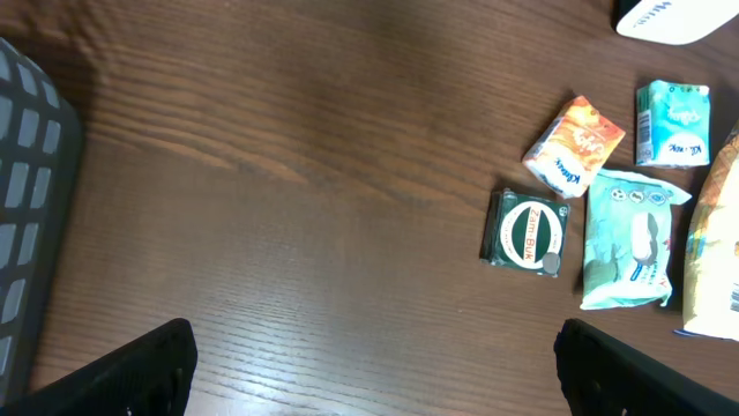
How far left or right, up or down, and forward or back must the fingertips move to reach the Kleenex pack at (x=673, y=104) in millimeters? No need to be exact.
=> right 267 mm, then up 10 mm, then forward 266 mm
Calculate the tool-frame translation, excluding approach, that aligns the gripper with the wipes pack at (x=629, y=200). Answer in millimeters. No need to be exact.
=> right 219 mm, then down 61 mm
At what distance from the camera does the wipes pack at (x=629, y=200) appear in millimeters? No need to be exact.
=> 315 mm
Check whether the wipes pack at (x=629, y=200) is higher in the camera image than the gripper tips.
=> yes
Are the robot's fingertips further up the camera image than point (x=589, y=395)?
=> yes
